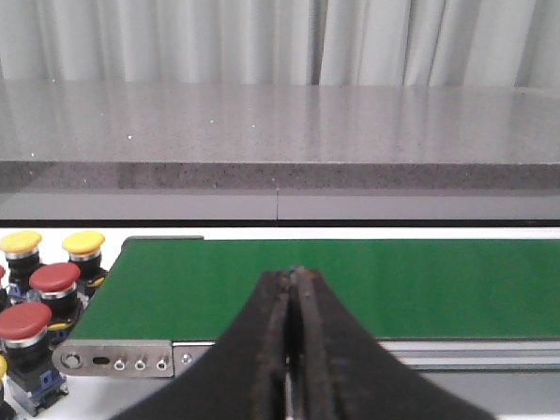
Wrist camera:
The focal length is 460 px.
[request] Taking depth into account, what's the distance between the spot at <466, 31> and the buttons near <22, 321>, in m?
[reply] 1.133
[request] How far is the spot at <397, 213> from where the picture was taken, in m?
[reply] 0.648
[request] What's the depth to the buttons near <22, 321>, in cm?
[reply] 33.8
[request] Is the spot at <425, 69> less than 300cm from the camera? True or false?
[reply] true
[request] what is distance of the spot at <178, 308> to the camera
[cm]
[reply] 36.3
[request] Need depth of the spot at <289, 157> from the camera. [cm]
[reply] 61.6
